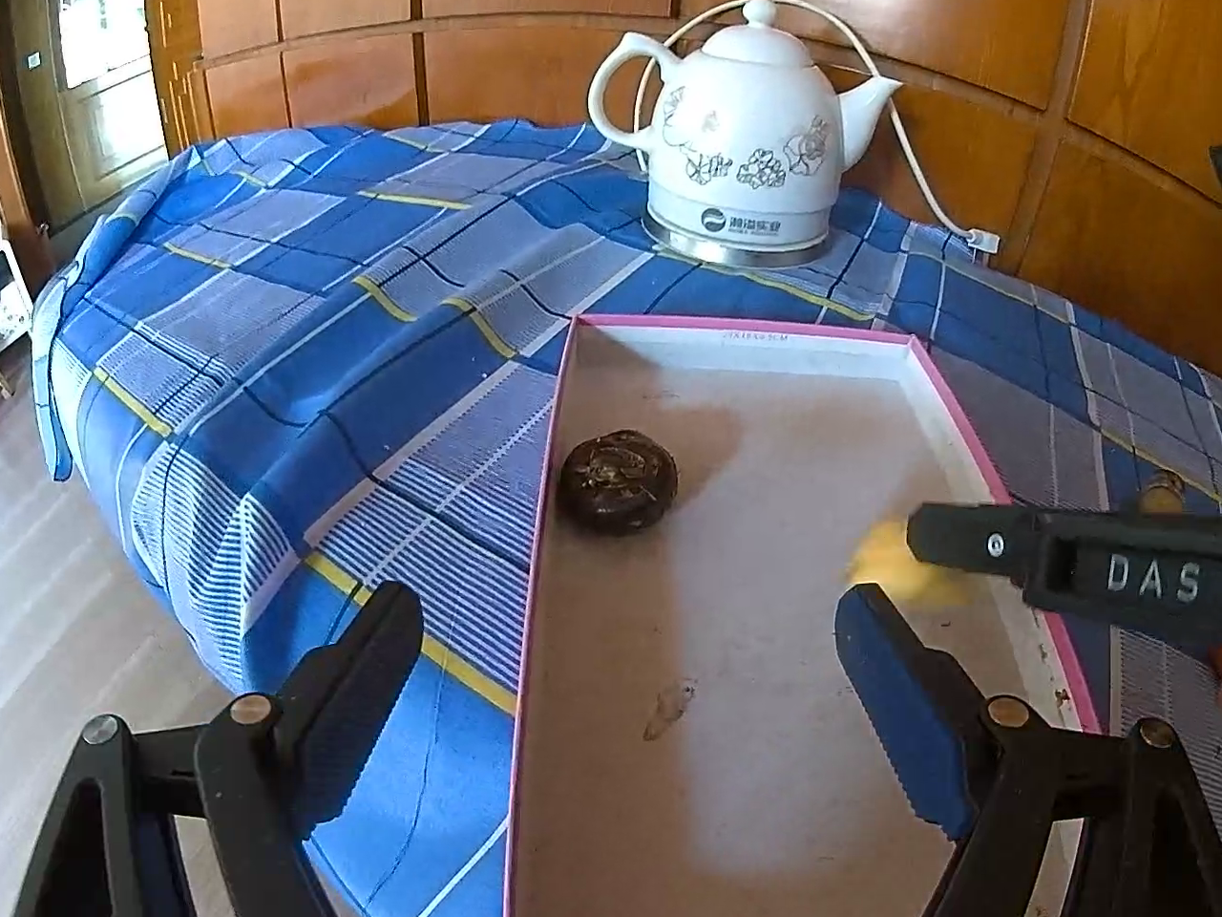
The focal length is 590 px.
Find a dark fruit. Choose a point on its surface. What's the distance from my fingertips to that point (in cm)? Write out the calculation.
Where the fingertips would meet: at (626, 577), depth ≈ 13.1 cm
Dark fruit: at (618, 477), depth ≈ 21.6 cm
Ahead = object depth - fingertip depth = 21.6 - 13.1 = 8.5 cm
Right of the fingertips ≈ -0.3 cm
Down from the fingertips ≈ -1.5 cm
Distance = √(ahead² + right² + down²) = √(8.5² + (-0.3)² + (-1.5)²) = 8.6 cm
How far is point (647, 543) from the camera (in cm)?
22.1
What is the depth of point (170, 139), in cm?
175.0
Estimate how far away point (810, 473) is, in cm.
25.2
